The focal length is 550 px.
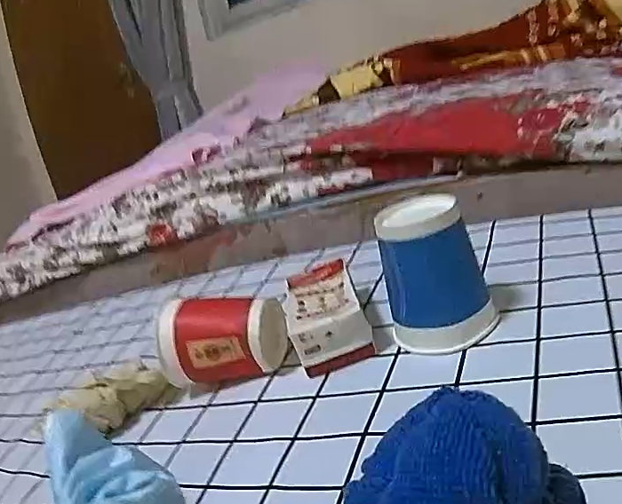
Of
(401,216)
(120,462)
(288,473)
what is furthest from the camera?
(401,216)

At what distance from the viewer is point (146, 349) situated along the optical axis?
1.711 ft

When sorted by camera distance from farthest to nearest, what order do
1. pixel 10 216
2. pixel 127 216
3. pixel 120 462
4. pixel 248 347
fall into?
pixel 10 216 > pixel 127 216 > pixel 248 347 > pixel 120 462

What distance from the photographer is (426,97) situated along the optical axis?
36.45 inches

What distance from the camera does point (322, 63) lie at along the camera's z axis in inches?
81.40

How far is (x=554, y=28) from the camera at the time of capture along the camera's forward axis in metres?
1.263

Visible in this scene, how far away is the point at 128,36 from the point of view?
2.109 m

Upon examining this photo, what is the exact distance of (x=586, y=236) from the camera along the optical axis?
1.348 ft

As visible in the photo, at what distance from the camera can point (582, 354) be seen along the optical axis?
274mm

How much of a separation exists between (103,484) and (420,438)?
0.129m

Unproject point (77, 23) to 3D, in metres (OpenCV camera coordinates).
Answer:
(-1.175, -1.143, 2.325)

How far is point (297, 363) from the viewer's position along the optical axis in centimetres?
38.4

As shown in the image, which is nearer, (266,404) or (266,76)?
(266,404)

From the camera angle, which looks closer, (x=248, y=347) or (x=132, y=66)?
(x=248, y=347)

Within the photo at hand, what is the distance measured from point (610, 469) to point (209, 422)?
257 mm

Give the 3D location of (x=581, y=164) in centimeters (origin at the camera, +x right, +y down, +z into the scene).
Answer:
(26.6, -10.0, 50.6)

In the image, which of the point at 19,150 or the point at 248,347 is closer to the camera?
the point at 248,347

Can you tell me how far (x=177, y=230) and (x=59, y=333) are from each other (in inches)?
8.19

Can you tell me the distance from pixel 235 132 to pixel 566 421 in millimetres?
1171

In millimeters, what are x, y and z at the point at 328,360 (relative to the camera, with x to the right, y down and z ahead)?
(11, 70, 350)

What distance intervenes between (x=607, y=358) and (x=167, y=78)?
86.18 inches

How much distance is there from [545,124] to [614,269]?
24.1 cm

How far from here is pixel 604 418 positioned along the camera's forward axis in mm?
222
